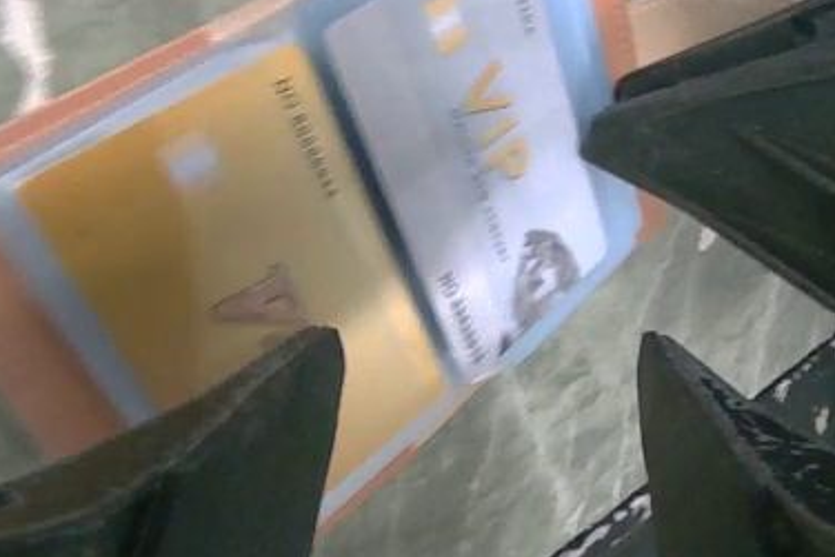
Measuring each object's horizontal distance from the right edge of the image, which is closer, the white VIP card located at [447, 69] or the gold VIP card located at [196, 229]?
the white VIP card
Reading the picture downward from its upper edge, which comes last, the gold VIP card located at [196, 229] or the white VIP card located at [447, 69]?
the gold VIP card
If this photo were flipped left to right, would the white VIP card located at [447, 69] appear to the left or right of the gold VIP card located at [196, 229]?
left
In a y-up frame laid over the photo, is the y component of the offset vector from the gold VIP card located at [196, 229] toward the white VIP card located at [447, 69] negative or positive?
positive
